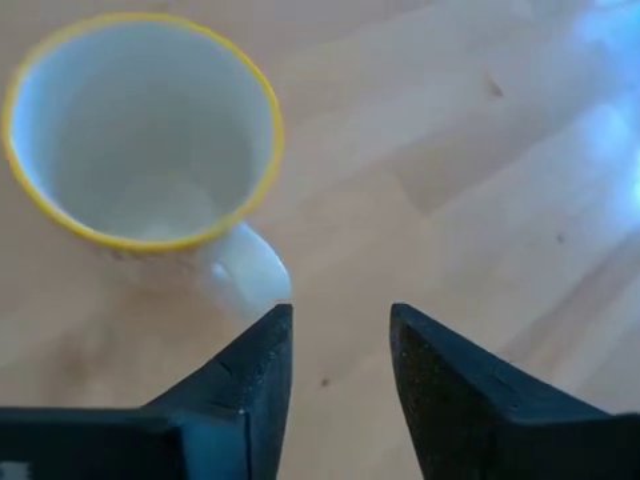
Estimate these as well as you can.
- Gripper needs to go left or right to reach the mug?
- left
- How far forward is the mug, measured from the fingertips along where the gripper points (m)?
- 0.135 m
